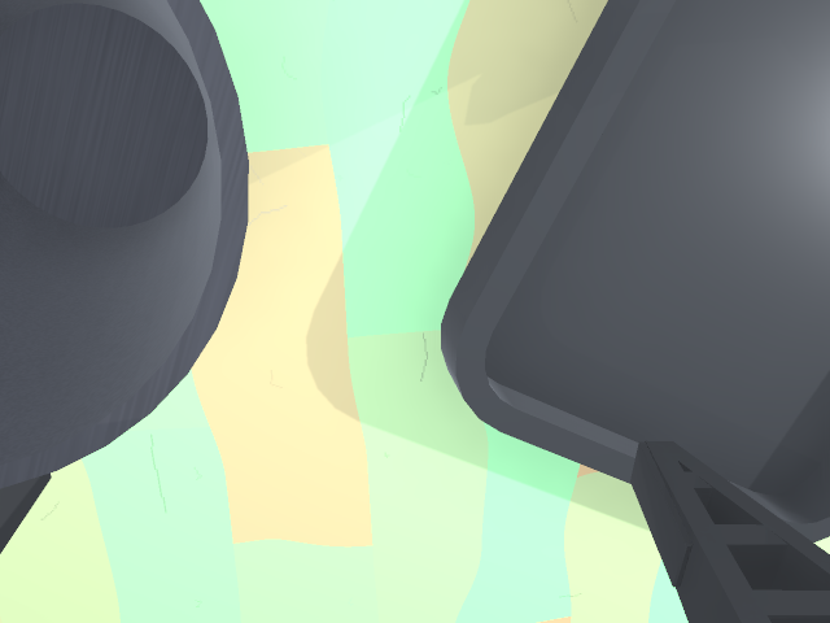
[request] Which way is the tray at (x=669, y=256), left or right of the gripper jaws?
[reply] right
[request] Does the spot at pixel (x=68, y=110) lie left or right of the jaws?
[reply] left
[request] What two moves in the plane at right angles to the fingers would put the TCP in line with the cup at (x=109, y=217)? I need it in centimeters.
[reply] 6.1 cm to the left, 1.3 cm up
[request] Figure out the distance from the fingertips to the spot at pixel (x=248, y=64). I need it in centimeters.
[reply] approximately 10.2 cm
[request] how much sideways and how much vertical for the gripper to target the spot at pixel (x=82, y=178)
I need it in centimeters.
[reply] 6.6 cm to the left, 2.2 cm up
